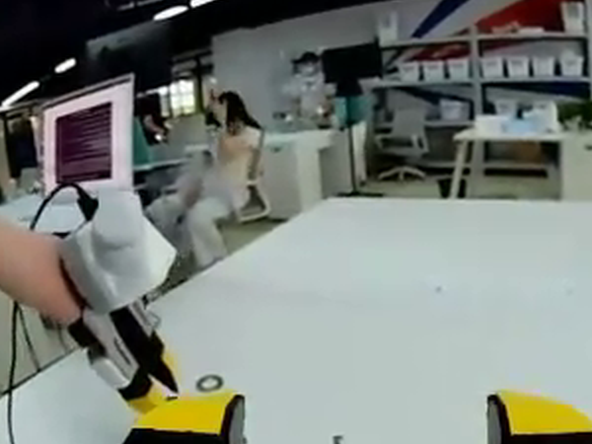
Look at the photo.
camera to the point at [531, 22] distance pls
~4.27 m
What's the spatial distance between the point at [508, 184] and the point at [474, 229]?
~3.61 m
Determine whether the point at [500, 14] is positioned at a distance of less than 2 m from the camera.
no
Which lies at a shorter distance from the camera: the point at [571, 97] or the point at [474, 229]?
the point at [474, 229]
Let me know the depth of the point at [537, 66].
~4.33 m
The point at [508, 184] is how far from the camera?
~4.01 m
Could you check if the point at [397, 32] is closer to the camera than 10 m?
yes
